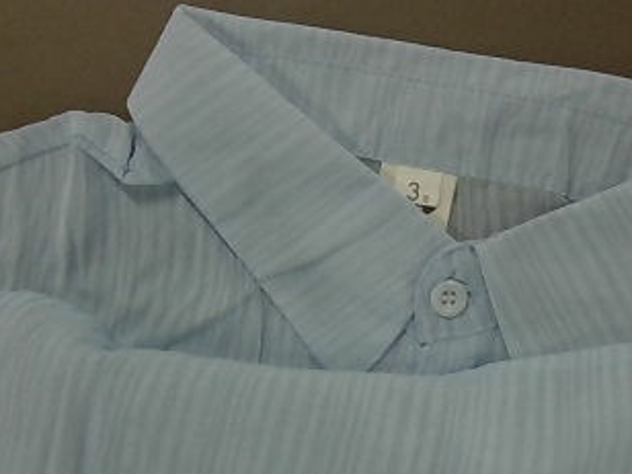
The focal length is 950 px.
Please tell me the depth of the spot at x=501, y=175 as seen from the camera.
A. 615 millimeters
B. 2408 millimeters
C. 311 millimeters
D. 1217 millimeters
C
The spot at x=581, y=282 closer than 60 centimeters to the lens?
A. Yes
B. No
A
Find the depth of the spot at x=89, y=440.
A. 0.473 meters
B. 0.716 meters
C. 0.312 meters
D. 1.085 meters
C
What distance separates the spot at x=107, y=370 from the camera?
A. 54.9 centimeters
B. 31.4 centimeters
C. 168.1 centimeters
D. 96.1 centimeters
B
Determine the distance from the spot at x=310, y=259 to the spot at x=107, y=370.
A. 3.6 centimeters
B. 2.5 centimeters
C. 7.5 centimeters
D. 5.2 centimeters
C
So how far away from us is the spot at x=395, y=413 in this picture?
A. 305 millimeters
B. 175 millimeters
A
